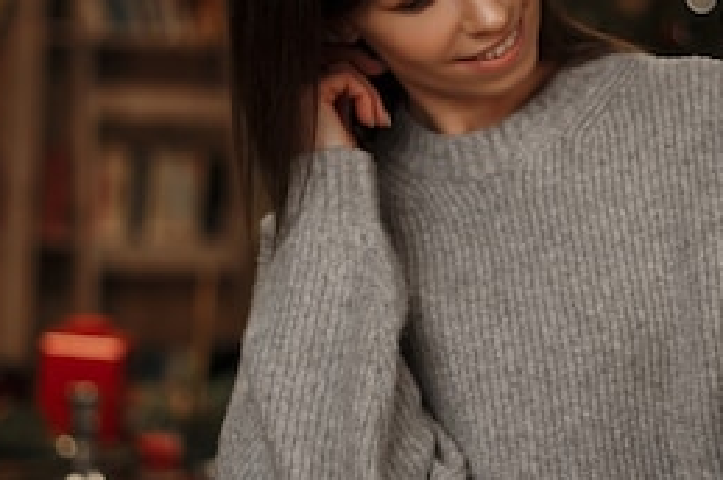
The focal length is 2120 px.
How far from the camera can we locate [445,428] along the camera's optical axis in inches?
55.8

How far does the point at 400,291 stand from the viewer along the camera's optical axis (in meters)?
1.41

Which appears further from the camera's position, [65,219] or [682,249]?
[65,219]

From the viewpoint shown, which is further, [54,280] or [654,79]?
[54,280]

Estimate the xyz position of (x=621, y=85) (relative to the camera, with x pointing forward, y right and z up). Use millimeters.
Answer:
(1446, 178, 106)

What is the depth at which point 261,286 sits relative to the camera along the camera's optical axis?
4.86 feet

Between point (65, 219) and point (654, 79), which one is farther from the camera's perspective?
point (65, 219)

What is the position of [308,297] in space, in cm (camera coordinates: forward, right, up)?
(142, -4, -4)

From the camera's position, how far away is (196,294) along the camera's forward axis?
581 cm

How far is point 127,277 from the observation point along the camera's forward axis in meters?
5.77

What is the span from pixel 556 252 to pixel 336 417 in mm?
182

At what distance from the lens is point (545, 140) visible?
56.4 inches

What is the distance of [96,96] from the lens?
5428 millimetres

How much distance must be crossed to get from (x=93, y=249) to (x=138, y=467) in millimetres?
1934

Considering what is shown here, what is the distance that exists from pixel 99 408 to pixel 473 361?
1989 millimetres

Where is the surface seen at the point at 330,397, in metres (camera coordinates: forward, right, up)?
(1.38, -0.02, -0.10)

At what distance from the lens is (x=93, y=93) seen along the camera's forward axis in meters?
5.37

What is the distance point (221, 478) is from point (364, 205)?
207 mm

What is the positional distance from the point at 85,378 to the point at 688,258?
212 centimetres

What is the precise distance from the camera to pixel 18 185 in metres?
5.29

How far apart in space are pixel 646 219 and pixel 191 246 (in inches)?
166
